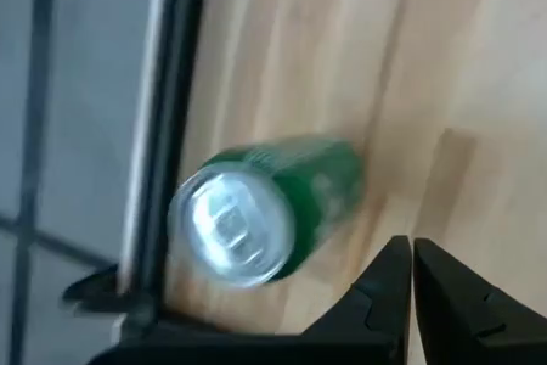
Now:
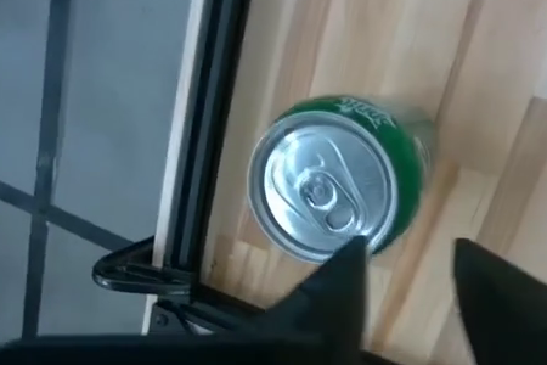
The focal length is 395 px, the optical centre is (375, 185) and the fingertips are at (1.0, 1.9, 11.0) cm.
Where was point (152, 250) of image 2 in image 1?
[116, 277]
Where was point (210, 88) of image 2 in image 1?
[165, 127]
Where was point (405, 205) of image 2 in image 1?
[302, 239]
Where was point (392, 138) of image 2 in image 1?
[285, 183]
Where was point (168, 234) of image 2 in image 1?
[131, 260]
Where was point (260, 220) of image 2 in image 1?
[192, 253]
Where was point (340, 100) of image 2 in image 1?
[250, 150]
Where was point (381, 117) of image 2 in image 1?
[279, 166]
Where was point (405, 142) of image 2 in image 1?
[300, 187]
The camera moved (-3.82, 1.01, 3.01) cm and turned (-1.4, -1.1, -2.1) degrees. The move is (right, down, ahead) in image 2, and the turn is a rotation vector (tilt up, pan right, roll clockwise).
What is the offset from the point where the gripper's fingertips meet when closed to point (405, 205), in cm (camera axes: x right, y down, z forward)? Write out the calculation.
In image 1: (302, 239)
Lens distortion: small
Corrected for the turn = (302, 239) rotated by (1.4, 1.1, 2.1) degrees = (308, 226)
Disparity in x = 308 - 405 = -97 px
Pixels from centre = 308 - 375 = -67 px
Depth = (focal length × move right - pixels from centre × move ahead) / disparity = (395 × (-3.82) - (-67) × 3.01) / (-97) = (-1508.9 - (-201.67)) / (-97) = -1307.23 / (-97) = 13.5 cm
Right of the camera = (x - centre x) × depth / focal length = (405 - 375) × 13.5 / 395 = 1.0 cm
Down from the camera = (y - centre y) × depth / focal length = (205 - 185) × 13.5 / 395 = 0.7 cm
Offset = (right, down, depth) - fingertips = (1.0, 0.7, 13.5) - (1.0, 1.9, 11.0) = (0.0, -1.2, 2.5) cm
Is that point where the fingertips would close? no
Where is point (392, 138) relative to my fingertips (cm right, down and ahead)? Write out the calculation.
In image 1: (285, 183)
Lens distortion: small
Corrected for the turn = (285, 183) rotated by (1.4, 1.1, 2.1) degrees = (293, 170)
Disparity in x = 293 - 392 = -99 px
Pixels from centre = 293 - 375 = -82 px
Depth = (focal length × move right - pixels from centre × move ahead) / disparity = (395 × (-3.82) - (-82) × 3.01) / (-99) = (-1508.9 - (-246.82)) / (-99) = -1262.08 / (-99) = 12.7 cm
Right of the camera = (x - centre x) × depth / focal length = (392 - 375) × 12.7 / 395 = 0.5 cm
Down from the camera = (y - centre y) × depth / focal length = (138 - 185) × 12.7 / 395 = -1.5 cm
Offset = (right, down, depth) - fingertips = (0.5, -1.5, 12.7) - (1.0, 1.9, 11.0) = (-0.5, -3.4, 1.7) cm
Is that point where the fingertips would close? no
